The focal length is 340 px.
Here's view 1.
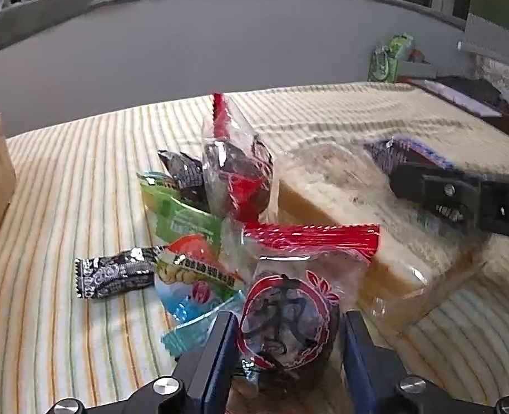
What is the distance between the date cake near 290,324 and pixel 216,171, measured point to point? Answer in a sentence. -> Measured in 3D, the distance from the date cake near 290,324 to pixel 216,171 is 8.2 centimeters.
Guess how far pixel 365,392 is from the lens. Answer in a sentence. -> From the look of it, pixel 365,392 is 7.2 centimeters from the camera.
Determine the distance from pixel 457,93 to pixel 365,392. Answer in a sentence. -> Pixel 457,93 and pixel 365,392 are 101.9 centimeters apart.
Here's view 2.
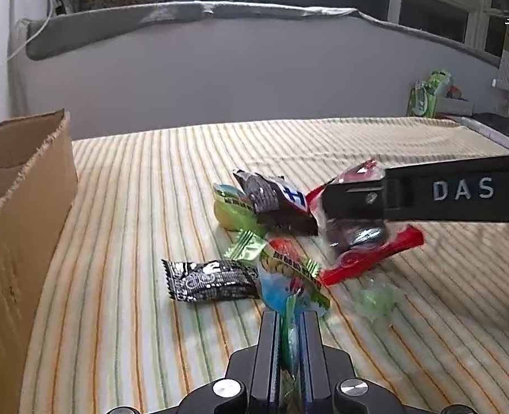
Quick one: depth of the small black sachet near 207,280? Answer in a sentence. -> The small black sachet near 207,280 sits 15.2 centimeters from the camera.
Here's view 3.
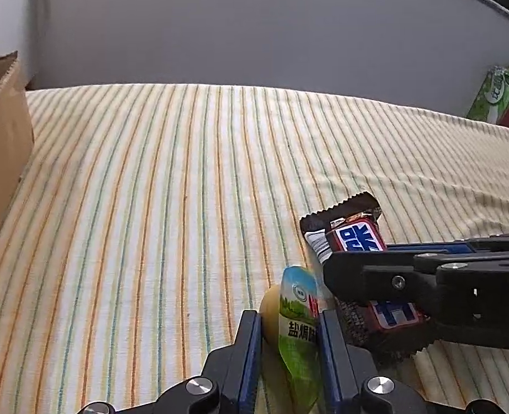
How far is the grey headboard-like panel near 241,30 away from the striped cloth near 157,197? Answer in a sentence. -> Between the grey headboard-like panel near 241,30 and the striped cloth near 157,197, the distance is 55.6 centimeters.
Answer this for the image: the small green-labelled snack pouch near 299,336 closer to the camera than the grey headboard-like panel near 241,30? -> yes
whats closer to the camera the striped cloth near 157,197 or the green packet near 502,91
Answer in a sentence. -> The nearer to the camera, of the striped cloth near 157,197 and the green packet near 502,91, is the striped cloth.
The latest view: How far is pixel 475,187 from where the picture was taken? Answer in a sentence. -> The estimated depth of pixel 475,187 from the camera is 22.9 centimeters.
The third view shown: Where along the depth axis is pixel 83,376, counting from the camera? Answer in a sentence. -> Seen from the camera, pixel 83,376 lies at a depth of 10.0 centimeters.
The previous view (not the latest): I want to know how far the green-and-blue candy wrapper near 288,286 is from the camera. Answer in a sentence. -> The green-and-blue candy wrapper near 288,286 lies at roughly 13.5 centimeters from the camera.
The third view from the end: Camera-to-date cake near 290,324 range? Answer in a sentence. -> Looking through the camera, the date cake near 290,324 is about 10.6 centimeters away.
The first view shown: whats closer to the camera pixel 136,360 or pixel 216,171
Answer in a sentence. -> When pixel 136,360 and pixel 216,171 are compared by distance to the camera, the closer is pixel 136,360.
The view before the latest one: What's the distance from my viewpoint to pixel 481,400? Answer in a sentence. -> The range from the camera to pixel 481,400 is 9.8 centimeters.
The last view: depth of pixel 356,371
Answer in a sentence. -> The picture puts pixel 356,371 at a depth of 7.9 centimeters.
